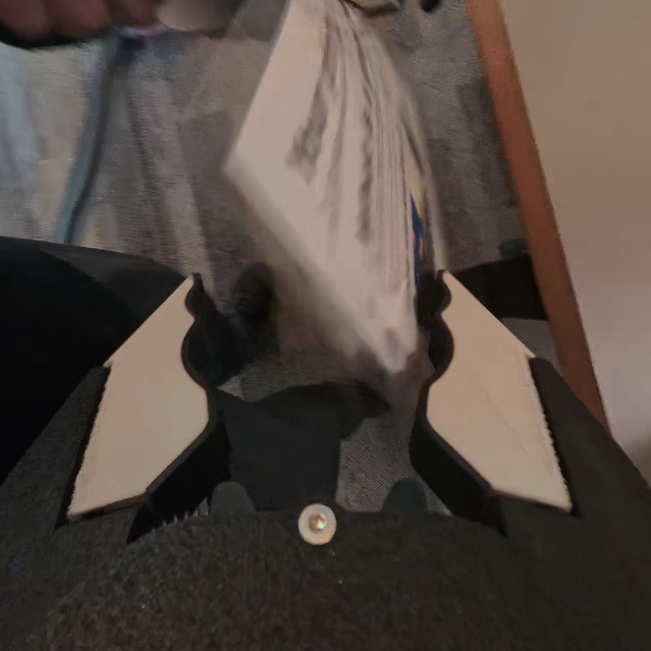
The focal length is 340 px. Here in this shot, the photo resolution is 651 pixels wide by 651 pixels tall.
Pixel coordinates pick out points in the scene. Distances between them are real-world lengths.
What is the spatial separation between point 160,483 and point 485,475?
0.192 ft

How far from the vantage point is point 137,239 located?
99.8 centimetres

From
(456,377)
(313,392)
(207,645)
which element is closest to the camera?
(207,645)

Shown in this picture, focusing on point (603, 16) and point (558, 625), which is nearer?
point (558, 625)

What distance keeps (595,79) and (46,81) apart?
4.651 ft

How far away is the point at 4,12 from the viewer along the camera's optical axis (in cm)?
11.7

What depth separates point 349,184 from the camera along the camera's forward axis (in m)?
0.107

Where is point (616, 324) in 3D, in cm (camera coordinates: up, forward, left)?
(0.2, 18.7, -15.7)

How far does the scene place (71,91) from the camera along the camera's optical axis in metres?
0.977

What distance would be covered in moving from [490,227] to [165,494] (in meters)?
1.055

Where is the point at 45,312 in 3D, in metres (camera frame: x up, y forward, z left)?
(0.009, 0.210, 0.176)

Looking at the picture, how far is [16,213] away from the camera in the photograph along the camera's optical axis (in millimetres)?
1008

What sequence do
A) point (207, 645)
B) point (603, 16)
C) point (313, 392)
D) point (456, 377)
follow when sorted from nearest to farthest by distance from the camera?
point (207, 645) < point (456, 377) < point (603, 16) < point (313, 392)

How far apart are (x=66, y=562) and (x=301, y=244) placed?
0.254 feet

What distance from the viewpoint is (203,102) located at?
0.964 meters

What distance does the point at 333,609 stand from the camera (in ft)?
0.150

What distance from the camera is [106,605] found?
4.5 centimetres

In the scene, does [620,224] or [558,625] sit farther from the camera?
[620,224]

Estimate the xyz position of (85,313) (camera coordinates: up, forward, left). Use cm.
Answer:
(1.0, 23.8, 17.0)

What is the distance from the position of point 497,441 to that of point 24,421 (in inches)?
8.27

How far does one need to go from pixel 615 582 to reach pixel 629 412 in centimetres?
18.6

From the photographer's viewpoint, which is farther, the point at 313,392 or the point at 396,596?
the point at 313,392

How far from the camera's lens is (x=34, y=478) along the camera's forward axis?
62 mm
